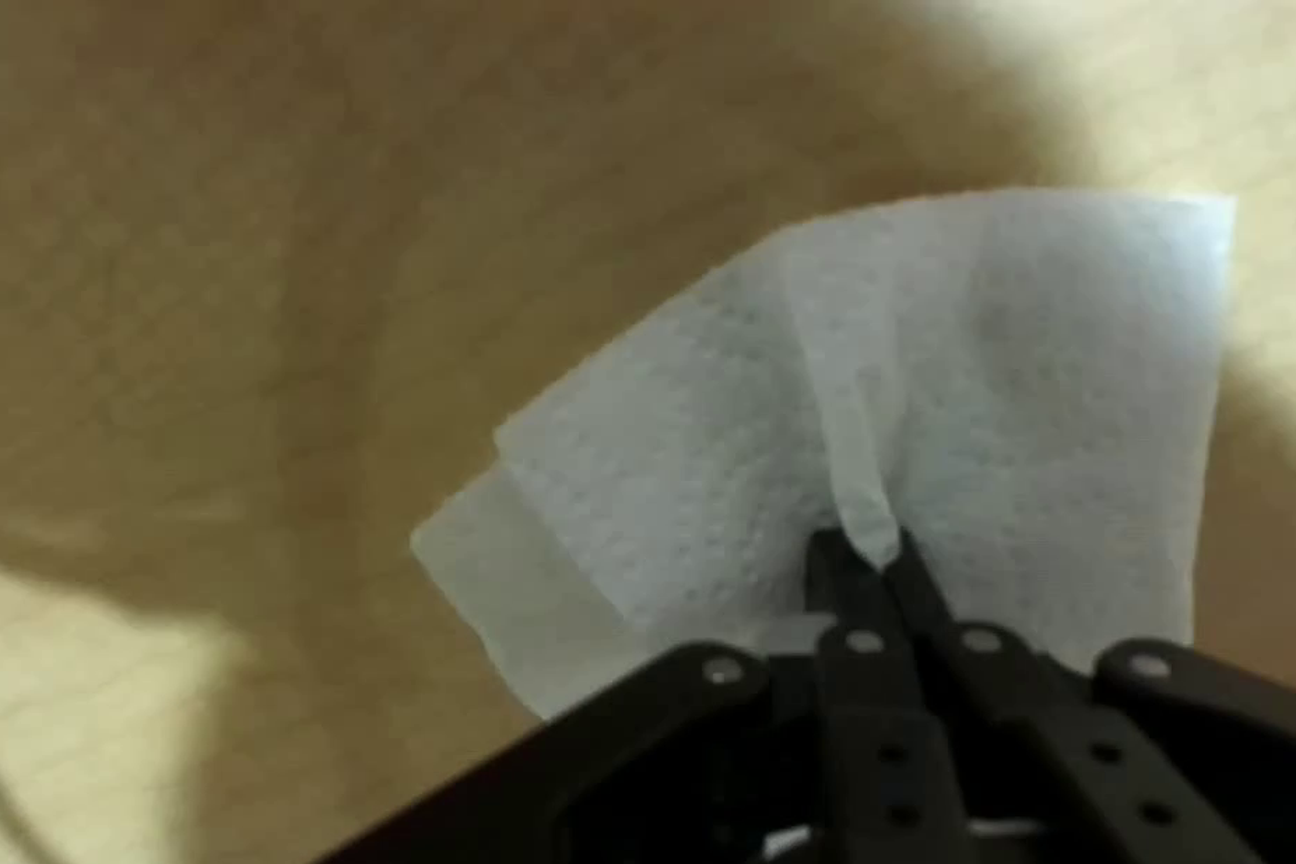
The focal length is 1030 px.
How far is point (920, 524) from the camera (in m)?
0.163
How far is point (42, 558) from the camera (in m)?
0.174
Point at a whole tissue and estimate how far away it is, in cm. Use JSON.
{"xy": [1059, 378], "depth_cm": 16.2}
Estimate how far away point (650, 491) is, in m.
0.165
